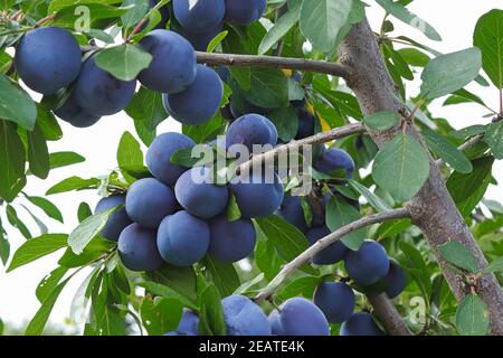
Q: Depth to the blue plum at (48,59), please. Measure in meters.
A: 0.782
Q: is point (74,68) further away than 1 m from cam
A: Nope.
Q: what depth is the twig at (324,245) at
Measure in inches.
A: 34.1
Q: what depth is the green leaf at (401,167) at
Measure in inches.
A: 32.9
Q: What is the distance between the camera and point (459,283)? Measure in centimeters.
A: 89.8
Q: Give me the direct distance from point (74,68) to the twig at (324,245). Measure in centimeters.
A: 20.7
